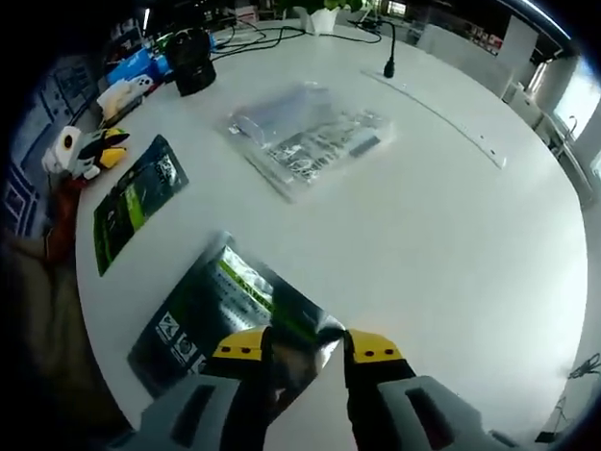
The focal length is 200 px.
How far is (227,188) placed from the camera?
0.171 meters

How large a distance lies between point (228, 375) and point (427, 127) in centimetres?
30.8

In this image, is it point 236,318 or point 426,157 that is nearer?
point 236,318

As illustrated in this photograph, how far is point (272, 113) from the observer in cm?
20.8

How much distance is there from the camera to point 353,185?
16.6 cm

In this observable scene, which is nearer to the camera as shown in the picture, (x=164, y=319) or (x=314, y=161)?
(x=164, y=319)

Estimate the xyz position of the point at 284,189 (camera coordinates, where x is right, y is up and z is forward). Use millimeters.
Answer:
(-13, 29, 164)

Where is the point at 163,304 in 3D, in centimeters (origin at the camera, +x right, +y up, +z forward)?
(-11.0, -6.1, 12.6)

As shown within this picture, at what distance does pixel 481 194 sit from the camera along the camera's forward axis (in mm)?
158

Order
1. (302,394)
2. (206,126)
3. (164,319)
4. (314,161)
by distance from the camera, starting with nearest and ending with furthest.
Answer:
(302,394) → (164,319) → (314,161) → (206,126)

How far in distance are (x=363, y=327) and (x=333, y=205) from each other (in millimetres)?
94

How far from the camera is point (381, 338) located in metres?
0.084

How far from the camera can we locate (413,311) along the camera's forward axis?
0.118 m

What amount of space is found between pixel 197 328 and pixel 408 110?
1.124ft

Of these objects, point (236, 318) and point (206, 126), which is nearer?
point (236, 318)

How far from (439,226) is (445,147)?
12.3 centimetres

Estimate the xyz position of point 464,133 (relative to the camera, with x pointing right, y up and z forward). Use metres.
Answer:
(0.244, 0.144, 0.209)

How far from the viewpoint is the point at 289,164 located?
0.171m

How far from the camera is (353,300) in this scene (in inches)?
4.94

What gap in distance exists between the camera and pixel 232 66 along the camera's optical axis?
1.099 feet

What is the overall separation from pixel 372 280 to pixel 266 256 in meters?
0.076

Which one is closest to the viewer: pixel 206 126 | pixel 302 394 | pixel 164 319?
pixel 302 394

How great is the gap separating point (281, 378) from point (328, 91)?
320mm
